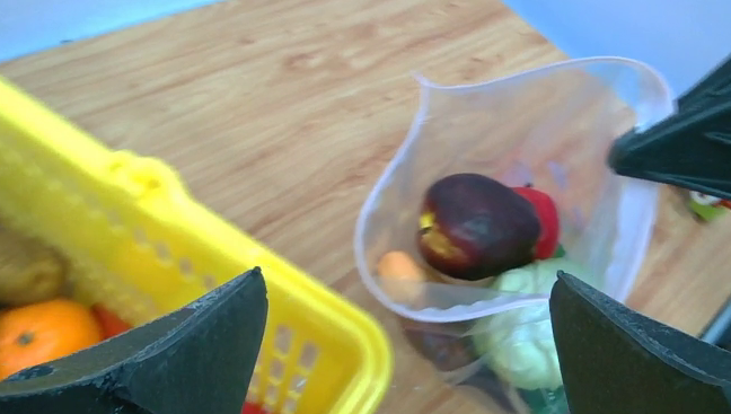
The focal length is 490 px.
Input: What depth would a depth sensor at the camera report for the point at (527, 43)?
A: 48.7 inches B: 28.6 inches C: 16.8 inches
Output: B: 28.6 inches
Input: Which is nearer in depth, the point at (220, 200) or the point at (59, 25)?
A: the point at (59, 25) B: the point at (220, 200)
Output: B: the point at (220, 200)
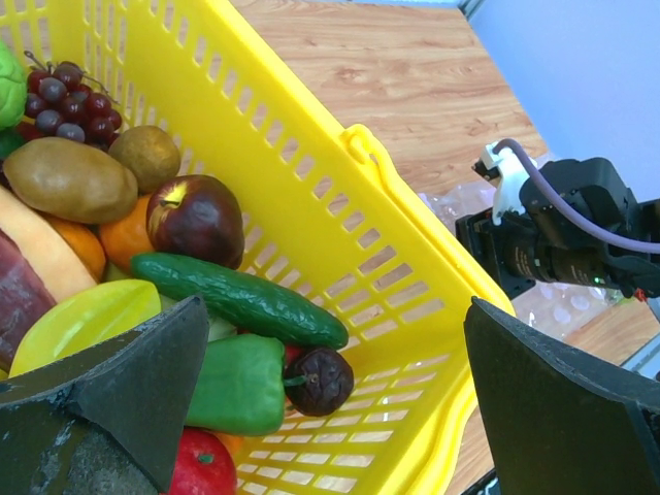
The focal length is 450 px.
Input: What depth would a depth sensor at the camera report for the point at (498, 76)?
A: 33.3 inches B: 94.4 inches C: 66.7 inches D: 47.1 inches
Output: A: 33.3 inches
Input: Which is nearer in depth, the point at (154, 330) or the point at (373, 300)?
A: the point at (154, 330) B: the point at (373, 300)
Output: A: the point at (154, 330)
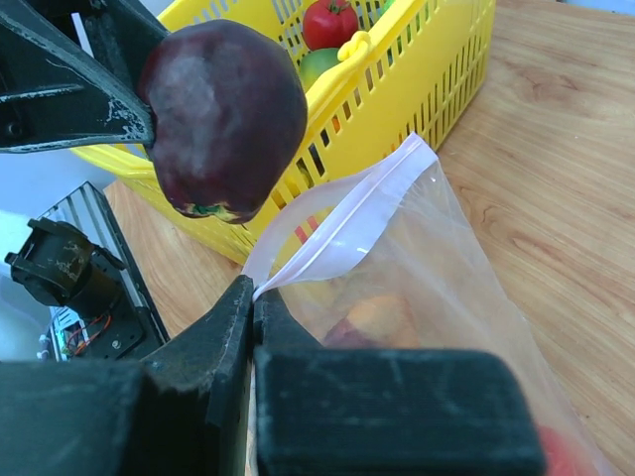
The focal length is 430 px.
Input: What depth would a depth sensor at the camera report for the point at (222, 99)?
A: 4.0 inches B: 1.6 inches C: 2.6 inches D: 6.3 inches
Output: D: 6.3 inches
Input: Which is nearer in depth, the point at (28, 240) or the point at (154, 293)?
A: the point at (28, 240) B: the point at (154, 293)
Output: A: the point at (28, 240)
